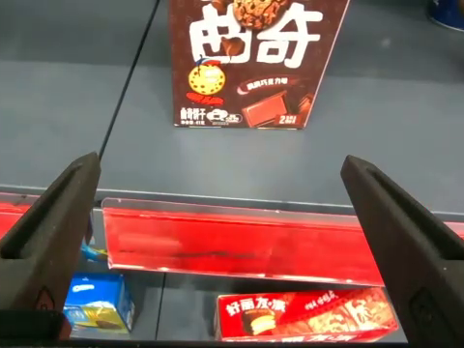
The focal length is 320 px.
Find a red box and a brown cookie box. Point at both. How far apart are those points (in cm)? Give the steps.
Red box: at (308, 314), depth ≈ 45.6 cm
Brown cookie box: at (246, 63), depth ≈ 18.6 cm
Difference across the image ≈ 29.9 cm
Depth difference = 45.6 - 18.6 = 27.0 cm
Total distance = sqrt(difference across the image^2 + depth difference^2) = sqrt(29.9^2 + 27.0^2) = 40.3 cm
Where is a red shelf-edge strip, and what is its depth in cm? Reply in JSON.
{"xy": [231, 246], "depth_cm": 19.1}
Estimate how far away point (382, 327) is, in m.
0.441
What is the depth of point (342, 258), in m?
0.191
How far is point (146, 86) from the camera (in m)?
0.251
